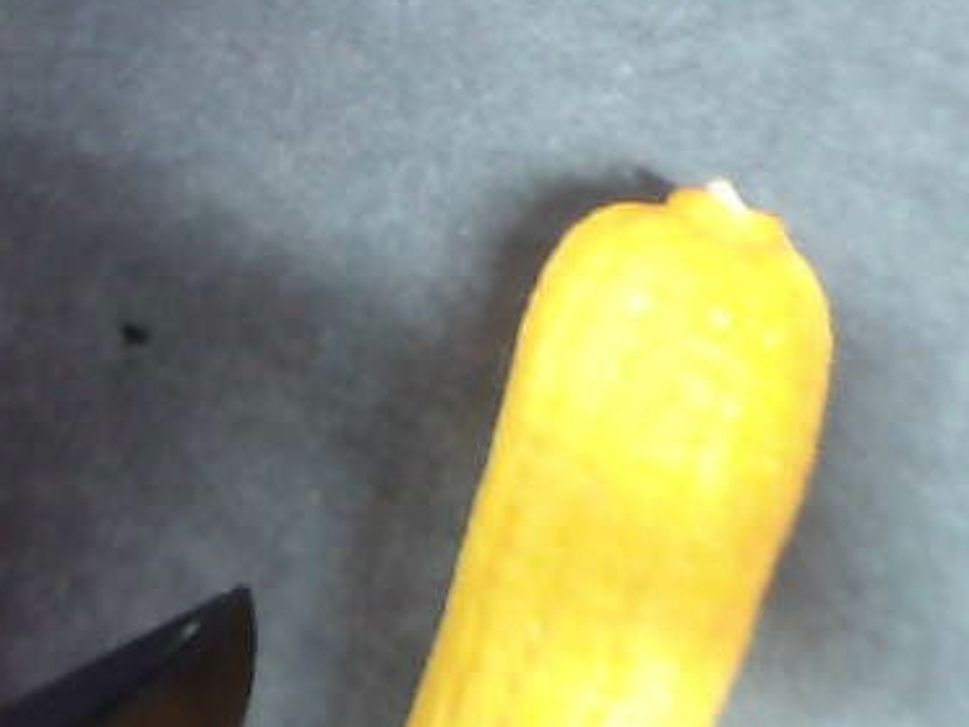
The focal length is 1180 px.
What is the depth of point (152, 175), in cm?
18.4
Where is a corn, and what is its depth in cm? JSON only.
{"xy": [600, 618], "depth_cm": 14.2}
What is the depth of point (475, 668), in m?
0.145
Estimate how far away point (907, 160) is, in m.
0.186
